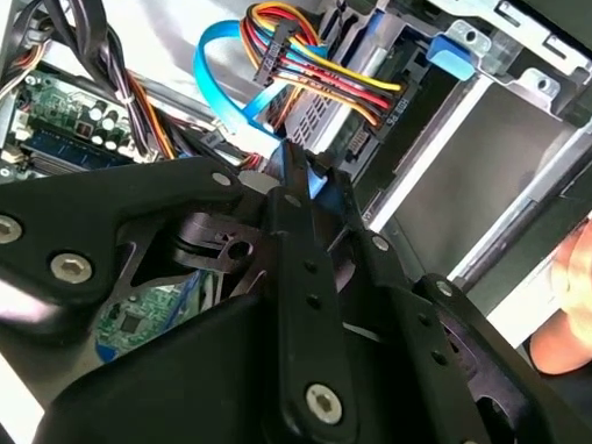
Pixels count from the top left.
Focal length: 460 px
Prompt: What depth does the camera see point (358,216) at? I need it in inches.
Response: about 5 inches

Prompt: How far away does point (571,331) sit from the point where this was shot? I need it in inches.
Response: about 19 inches

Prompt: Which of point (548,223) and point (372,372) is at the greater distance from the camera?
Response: point (548,223)

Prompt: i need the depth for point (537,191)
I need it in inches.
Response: about 7 inches

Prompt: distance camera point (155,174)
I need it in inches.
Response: about 4 inches

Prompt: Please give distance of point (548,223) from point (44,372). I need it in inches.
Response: about 7 inches

